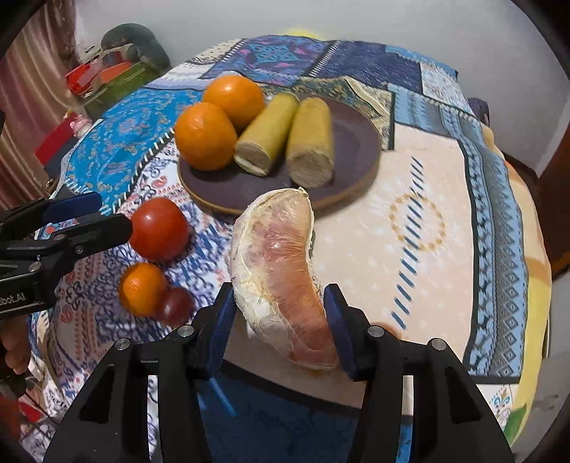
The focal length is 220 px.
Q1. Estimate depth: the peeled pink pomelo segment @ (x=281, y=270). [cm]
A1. about 11.1 centimetres

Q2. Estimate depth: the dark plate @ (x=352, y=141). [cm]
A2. about 18.5 centimetres

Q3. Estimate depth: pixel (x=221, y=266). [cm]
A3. about 14.3 centimetres

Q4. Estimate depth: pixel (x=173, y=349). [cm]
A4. about 6.5 centimetres

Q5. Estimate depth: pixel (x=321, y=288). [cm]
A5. about 13.2 centimetres

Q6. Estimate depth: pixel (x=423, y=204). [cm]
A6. about 15.8 centimetres

